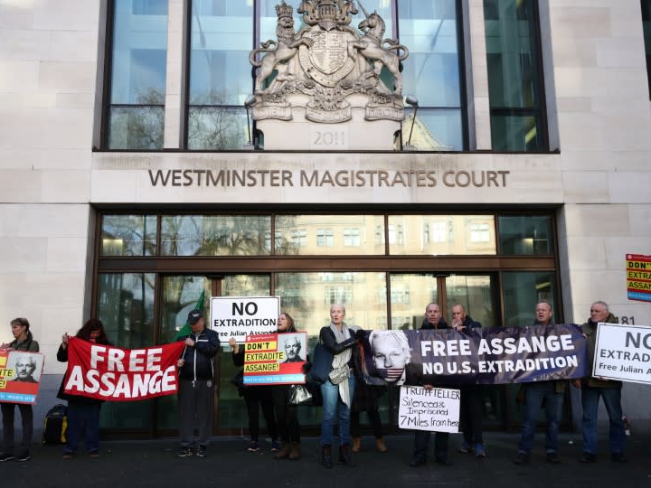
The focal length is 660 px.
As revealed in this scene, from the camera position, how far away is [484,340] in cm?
959

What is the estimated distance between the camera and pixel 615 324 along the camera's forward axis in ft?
30.2

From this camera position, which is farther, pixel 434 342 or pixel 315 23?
pixel 315 23

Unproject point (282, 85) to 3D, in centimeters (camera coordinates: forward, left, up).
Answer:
(1300, 85, 313)

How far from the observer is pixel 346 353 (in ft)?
29.7

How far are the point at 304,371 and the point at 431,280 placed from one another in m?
4.07

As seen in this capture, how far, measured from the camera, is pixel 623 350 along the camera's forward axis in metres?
9.11

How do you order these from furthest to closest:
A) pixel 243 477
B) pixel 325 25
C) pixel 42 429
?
pixel 325 25
pixel 42 429
pixel 243 477

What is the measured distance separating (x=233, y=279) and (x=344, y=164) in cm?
304

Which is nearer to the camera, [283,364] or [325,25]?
[283,364]

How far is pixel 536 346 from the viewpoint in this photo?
952 centimetres

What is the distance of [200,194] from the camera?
483 inches

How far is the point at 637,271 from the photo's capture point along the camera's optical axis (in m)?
11.9

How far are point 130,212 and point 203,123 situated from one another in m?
2.37

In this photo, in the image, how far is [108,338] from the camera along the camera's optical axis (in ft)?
39.7

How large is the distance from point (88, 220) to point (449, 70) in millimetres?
7894

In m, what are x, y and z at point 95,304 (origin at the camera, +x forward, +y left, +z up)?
(12.20, 4.28, -1.12)

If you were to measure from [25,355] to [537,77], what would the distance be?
35.9ft

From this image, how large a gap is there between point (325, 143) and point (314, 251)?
213cm

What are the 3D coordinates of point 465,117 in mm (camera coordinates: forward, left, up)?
(13678, -2889, 2629)

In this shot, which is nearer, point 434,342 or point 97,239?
point 434,342

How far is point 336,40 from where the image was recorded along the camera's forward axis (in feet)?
43.4

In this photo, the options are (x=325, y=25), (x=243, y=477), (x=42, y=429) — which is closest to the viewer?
(x=243, y=477)
